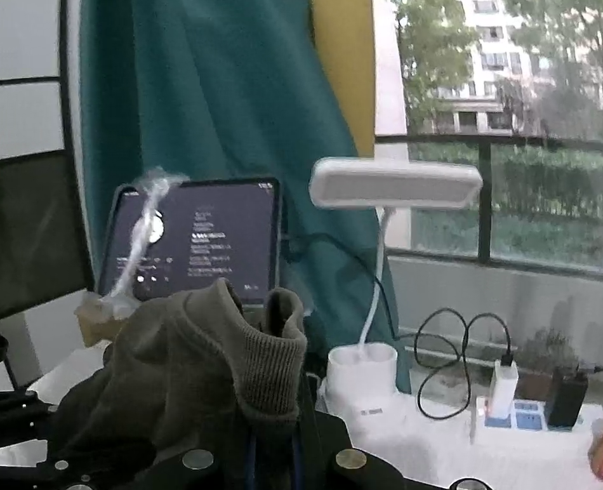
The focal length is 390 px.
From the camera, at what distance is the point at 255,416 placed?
8.8cm

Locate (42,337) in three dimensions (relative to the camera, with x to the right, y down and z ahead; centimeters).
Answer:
(-41.6, 14.3, 51.9)

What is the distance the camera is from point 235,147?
0.513 m

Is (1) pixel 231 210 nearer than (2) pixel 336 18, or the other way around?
(2) pixel 336 18

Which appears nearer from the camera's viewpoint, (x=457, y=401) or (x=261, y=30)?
(x=261, y=30)

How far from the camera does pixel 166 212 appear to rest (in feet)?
1.637

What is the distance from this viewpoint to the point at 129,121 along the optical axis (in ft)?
1.953

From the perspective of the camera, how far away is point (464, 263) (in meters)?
1.646

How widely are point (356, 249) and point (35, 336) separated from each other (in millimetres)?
507

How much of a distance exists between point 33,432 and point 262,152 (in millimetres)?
410

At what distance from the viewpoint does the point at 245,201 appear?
495 mm

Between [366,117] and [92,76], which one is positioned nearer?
[366,117]

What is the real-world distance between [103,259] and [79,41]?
34.9cm

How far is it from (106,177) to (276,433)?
0.562m

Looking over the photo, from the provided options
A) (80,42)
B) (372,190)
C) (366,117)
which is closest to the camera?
(372,190)

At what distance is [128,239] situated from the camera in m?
0.482

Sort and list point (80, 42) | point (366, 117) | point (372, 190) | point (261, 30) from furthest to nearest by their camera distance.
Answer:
point (80, 42)
point (366, 117)
point (261, 30)
point (372, 190)

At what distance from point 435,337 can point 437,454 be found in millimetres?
148

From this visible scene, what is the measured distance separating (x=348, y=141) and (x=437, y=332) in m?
0.255

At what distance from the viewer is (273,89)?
41.6 cm

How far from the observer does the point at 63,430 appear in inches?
6.40

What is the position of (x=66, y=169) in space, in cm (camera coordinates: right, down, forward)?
(-37.8, -13.2, 54.9)

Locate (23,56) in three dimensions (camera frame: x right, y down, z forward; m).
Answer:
(-0.426, -0.314, 0.451)
